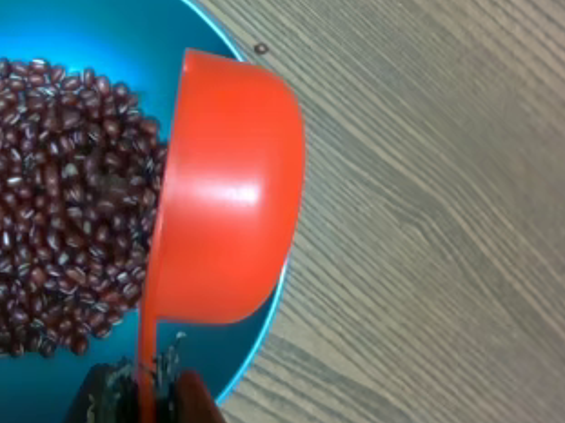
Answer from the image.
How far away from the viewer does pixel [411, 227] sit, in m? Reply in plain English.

The distance between the lens and pixel [411, 227] is 0.333 m.

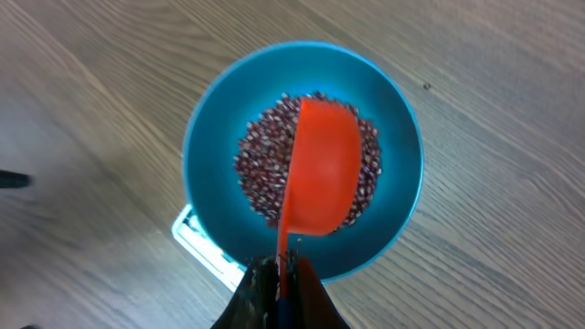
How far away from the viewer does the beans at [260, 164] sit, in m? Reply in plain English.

The distance between the lens and the beans at [260, 164] is 0.258 m.

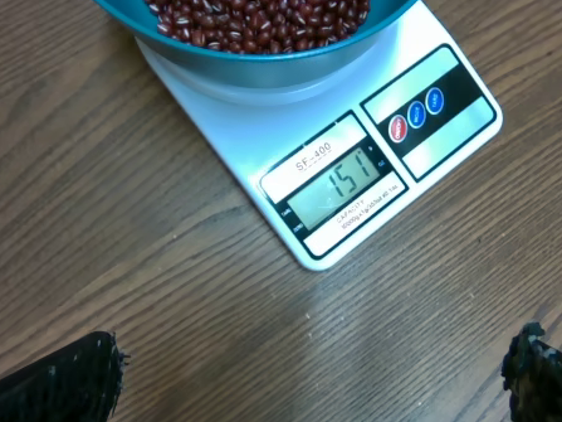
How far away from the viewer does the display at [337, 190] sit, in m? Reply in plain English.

The distance between the lens and the display at [337, 190] is 0.224 m.

